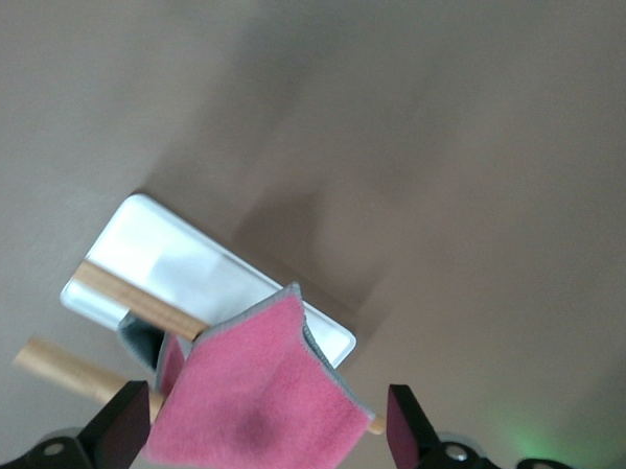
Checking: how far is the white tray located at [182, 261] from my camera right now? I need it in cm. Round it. 33
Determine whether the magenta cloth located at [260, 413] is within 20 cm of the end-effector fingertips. Yep
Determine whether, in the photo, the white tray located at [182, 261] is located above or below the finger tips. Above
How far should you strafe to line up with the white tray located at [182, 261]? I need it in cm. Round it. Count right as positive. -8
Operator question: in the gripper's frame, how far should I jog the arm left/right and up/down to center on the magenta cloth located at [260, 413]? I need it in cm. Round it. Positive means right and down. (-1, 4)
